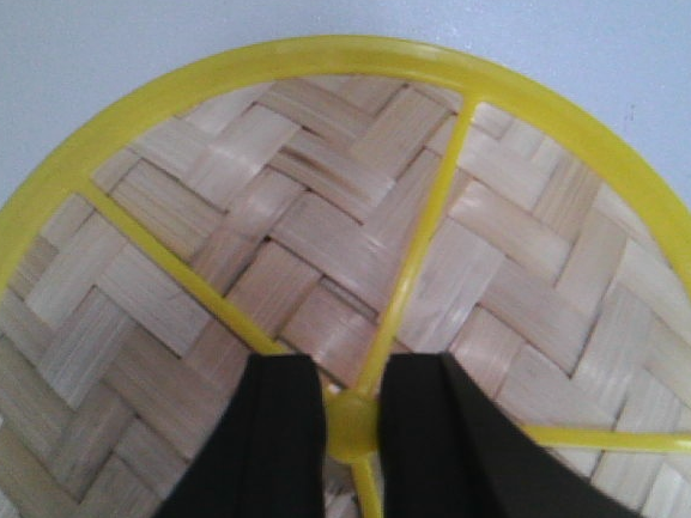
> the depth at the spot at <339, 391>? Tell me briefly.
Its depth is about 0.132 meters.
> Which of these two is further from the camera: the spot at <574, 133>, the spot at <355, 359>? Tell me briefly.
The spot at <574, 133> is further.
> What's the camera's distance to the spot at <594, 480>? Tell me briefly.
Somewhere near 0.142 meters.
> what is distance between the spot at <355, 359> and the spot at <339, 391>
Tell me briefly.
Around 0.009 meters.
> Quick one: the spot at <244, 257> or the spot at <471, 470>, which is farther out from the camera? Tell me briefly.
The spot at <244, 257> lies farther out.
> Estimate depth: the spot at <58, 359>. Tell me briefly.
Around 0.146 meters.
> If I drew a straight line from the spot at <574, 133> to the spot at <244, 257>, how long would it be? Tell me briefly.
Somewhere around 0.103 meters.
